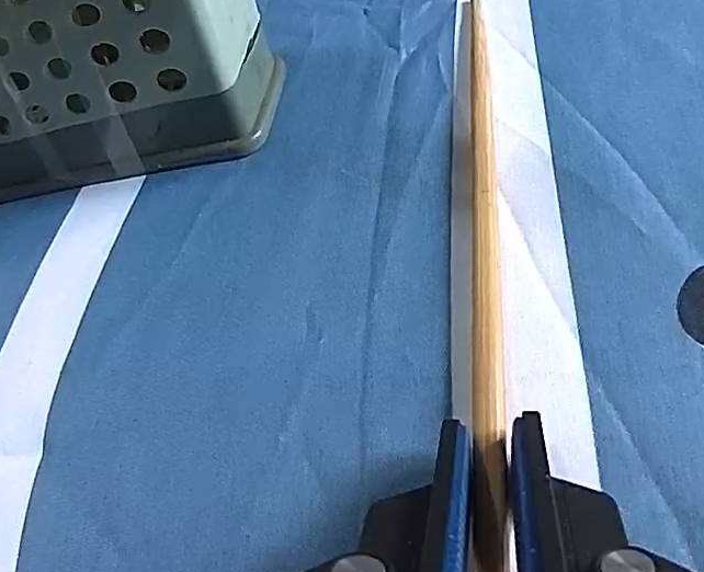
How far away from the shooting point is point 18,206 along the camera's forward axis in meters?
0.233

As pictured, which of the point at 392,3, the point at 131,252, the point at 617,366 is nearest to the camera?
the point at 617,366

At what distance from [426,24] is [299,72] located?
1.99 inches

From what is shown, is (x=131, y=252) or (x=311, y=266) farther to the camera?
(x=131, y=252)

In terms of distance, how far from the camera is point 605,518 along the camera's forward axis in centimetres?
8.6

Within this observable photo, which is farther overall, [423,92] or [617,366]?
[423,92]

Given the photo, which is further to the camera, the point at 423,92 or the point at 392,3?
the point at 392,3

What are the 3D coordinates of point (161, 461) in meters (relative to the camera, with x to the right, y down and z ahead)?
(-0.045, 0.040, 0.147)

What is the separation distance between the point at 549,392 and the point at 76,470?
0.112 meters

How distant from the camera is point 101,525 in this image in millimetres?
140

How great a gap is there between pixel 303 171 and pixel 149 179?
0.057 m

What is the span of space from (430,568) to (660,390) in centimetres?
7.4

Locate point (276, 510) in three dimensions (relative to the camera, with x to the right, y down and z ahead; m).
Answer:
(-0.017, 0.045, 0.133)

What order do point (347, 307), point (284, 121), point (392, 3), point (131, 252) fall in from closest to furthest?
1. point (347, 307)
2. point (131, 252)
3. point (284, 121)
4. point (392, 3)

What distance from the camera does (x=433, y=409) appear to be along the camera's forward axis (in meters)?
0.139

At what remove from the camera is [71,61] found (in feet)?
0.622

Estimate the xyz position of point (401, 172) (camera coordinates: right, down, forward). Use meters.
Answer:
(0.014, -0.032, 0.189)

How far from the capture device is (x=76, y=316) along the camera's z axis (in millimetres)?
185

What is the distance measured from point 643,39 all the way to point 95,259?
0.195m

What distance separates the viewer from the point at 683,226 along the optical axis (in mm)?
153

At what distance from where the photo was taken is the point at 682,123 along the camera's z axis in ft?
0.579

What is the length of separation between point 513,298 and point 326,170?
2.92 inches

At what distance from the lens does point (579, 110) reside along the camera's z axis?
0.190 metres
